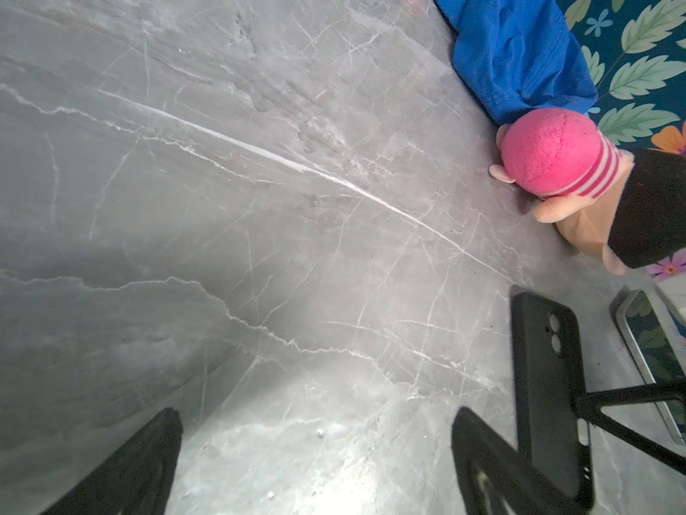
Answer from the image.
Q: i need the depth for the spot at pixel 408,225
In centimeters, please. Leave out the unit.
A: 23.3
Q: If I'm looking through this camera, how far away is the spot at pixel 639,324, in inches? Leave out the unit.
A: 13.6
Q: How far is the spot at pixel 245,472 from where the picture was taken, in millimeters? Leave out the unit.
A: 137
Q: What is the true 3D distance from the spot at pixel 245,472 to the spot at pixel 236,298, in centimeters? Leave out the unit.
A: 8.1
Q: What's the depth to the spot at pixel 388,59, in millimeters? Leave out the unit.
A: 276
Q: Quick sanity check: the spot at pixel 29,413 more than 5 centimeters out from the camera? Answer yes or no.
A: Yes
